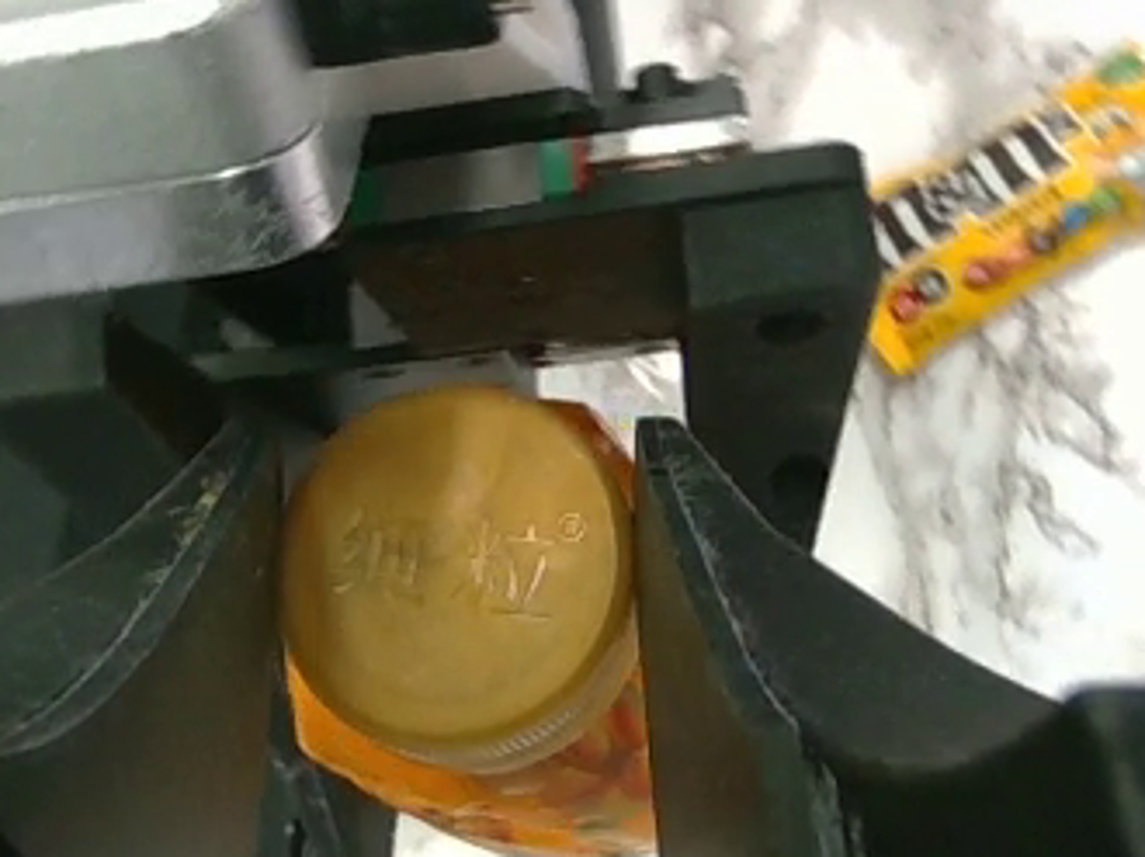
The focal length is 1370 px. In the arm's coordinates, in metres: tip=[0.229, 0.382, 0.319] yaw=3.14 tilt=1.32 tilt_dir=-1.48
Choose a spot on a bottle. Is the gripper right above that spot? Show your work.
Bottle: pixel (459, 525)
Where the gripper would land: (463, 451)
Gap right in the image ≈ 0.001 m
Gap up in the image ≈ -0.010 m
Image right, in the arm's axes = (cos(yaw), sin(yaw)) = (cos(3.14), sin(3.14)) = (-1.000, 0.002)
Image up, in the arm's axes = (-sin(yaw), cos(yaw)) = (-0.002, -1.000)
Move = gap right × image right + gap up × image up = 0.001 × (-1.000, 0.002) + (-0.010) × (-0.002, -1.000) = (-0.001, 0.010) m
Target = tip + move = (0.229, 0.382) + (-0.001, 0.010) = (0.228, 0.392) m
Length of the move = √((-0.001)² + 0.010²) = 0.010 m
Lined up (within 0.02 m)? 0.010 < 0.02, so yes
